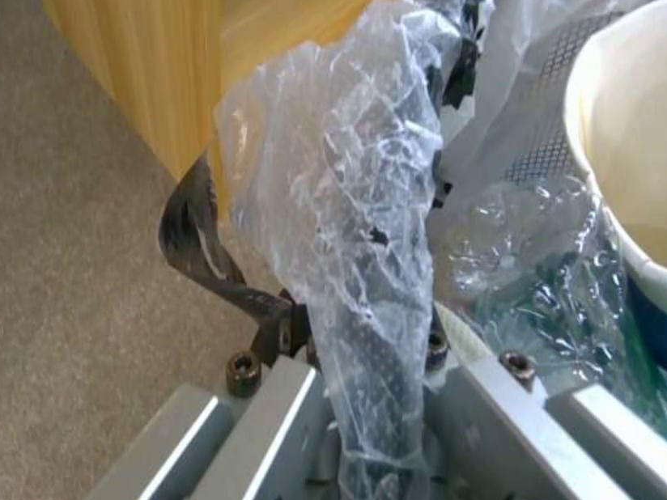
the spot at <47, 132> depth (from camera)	50 centimetres
